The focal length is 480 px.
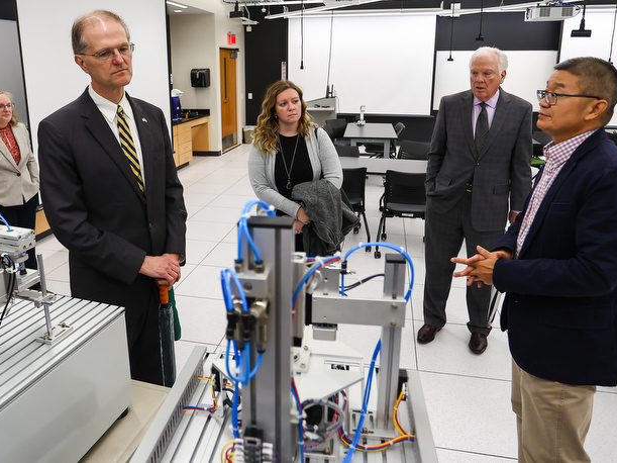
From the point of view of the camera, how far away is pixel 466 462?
6.74 feet

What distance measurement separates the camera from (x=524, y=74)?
944 centimetres

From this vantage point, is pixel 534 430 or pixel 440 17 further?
pixel 440 17

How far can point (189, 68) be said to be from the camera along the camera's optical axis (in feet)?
30.9

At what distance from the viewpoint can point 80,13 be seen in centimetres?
518

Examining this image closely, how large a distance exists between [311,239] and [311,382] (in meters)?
1.58

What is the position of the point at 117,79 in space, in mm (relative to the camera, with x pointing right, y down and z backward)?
(-667, -533, -1711)

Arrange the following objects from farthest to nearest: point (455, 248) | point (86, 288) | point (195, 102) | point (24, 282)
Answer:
point (195, 102), point (455, 248), point (86, 288), point (24, 282)

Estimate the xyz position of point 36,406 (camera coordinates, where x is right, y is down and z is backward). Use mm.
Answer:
(-656, 424, -1193)

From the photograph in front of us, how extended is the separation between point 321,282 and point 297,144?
5.33 feet

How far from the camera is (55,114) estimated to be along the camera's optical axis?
5.65 ft

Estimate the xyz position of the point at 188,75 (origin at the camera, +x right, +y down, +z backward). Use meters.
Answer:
(-2.33, -3.04, -9.41)

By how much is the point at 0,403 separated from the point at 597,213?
1551 millimetres

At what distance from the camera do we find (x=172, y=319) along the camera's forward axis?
2023 millimetres

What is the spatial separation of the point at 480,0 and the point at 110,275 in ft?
33.2

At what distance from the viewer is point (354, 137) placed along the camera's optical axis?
6.77 m

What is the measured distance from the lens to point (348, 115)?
10.6m

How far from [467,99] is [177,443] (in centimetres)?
228

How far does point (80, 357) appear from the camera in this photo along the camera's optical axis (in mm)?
1330

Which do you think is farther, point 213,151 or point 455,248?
point 213,151

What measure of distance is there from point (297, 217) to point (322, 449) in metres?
1.55

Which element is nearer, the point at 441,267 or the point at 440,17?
the point at 441,267

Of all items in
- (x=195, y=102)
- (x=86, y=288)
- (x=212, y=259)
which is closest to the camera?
(x=86, y=288)
